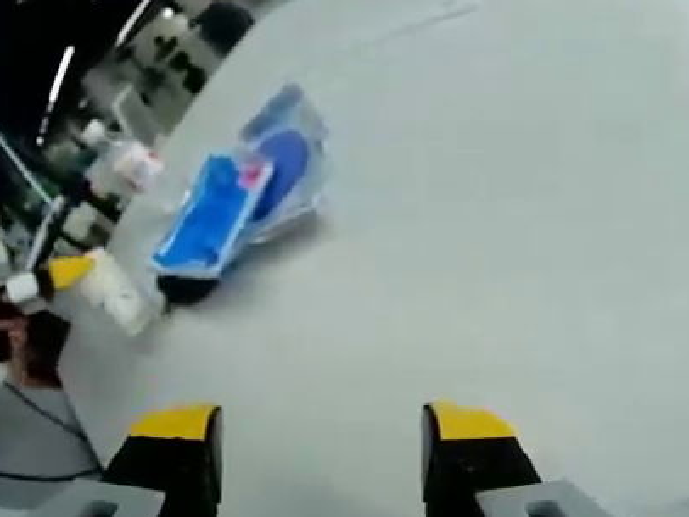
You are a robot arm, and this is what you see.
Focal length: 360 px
> Could you estimate how far the surface at column 212, row 229 is from the camera (millimeters)? A rough figure will do. Tell me briefly.
Approximately 292 millimeters.
> What depth does the camera see the surface at column 550, row 477 at (millimeters)? A rough figure will do. Tell me briefly.
Around 108 millimeters.
> Is the surface at column 311, row 327 farther from the camera than the surface at column 156, row 33, or is it the other way around? Tell me briefly.
The surface at column 156, row 33.
> Work out which of the surface at column 22, row 153 and the surface at column 460, row 180 is closer to the camera. Tell me briefly.
It's the surface at column 460, row 180.
> How much distance lies between the surface at column 22, row 153 and the surface at column 550, row 477, point to point (millimeters)? A rough figure will do. Tell me briefly.
Straight line: 921 millimeters.
> The surface at column 411, row 66 — depth (millimeters)? A rough figure will do. Tell me briefly.
302 millimeters, roughly.
> How far is the surface at column 156, row 33 away from the surface at column 212, row 229 (millimeters)? A rough figure will do. Tell me briefly.
The distance is about 4713 millimeters.
